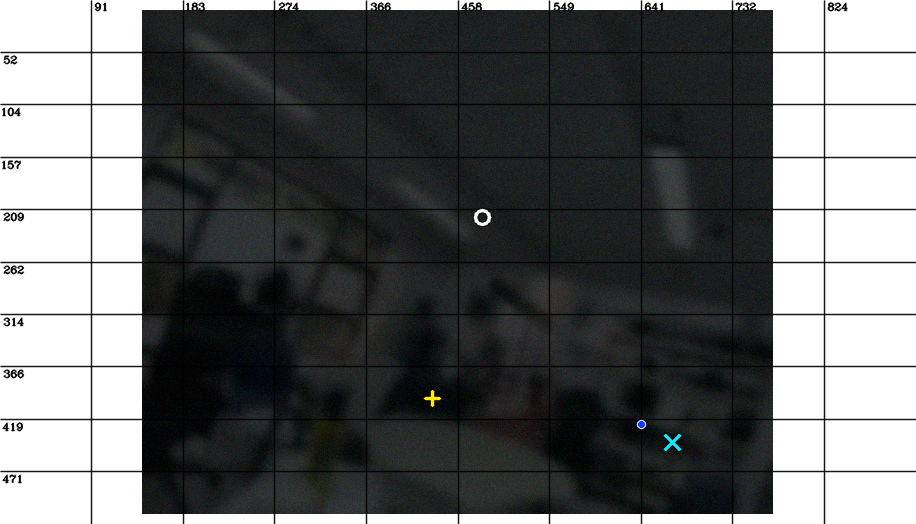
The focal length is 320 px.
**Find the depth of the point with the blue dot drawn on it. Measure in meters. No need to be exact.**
2.6

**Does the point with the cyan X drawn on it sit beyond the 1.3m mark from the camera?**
yep

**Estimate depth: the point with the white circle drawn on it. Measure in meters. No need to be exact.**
3.9

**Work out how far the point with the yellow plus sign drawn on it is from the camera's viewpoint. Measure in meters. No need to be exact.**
1.3

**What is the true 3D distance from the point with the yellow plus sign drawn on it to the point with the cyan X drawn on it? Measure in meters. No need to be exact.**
2.7

